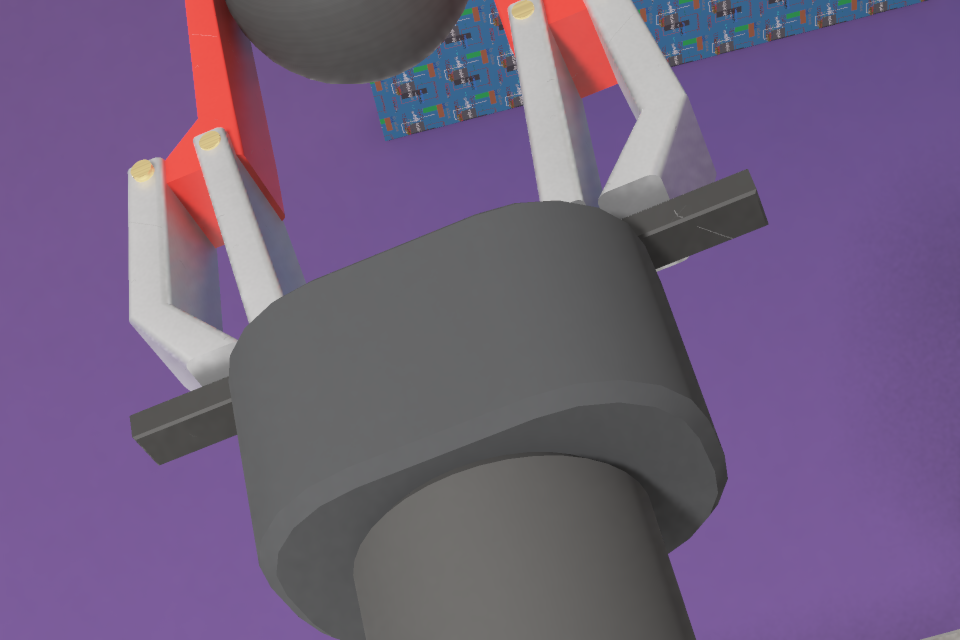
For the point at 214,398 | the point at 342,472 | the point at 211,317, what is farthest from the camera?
the point at 211,317

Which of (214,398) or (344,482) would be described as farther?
(214,398)

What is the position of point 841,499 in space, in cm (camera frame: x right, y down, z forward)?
(31.3, 15.5, 162.5)

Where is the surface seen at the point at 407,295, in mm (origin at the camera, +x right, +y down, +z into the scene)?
(-12, -4, 310)

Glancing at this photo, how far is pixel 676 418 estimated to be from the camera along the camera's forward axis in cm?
30.0

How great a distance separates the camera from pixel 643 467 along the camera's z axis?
0.308 meters

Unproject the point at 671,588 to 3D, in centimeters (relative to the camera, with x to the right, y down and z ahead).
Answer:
(3.0, 4.2, 29.2)

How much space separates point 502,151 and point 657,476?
167.7 centimetres

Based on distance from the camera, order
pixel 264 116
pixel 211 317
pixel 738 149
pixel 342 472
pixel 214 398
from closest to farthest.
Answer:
1. pixel 342 472
2. pixel 214 398
3. pixel 211 317
4. pixel 264 116
5. pixel 738 149

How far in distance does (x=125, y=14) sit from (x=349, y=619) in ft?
6.528

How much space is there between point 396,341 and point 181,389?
154.7 cm

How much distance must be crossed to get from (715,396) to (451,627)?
1.458 metres

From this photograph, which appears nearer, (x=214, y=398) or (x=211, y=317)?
(x=214, y=398)

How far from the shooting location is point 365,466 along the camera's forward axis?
11.59 inches

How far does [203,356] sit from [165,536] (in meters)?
1.404

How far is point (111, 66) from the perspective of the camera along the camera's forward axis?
2169 millimetres

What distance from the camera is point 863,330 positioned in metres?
1.744

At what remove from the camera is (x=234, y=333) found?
6.115 feet

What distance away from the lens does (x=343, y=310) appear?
1.027ft

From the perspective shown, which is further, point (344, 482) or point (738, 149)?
point (738, 149)

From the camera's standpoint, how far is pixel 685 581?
1.595 m

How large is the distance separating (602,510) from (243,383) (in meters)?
0.069

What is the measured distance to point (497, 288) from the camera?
0.305 meters
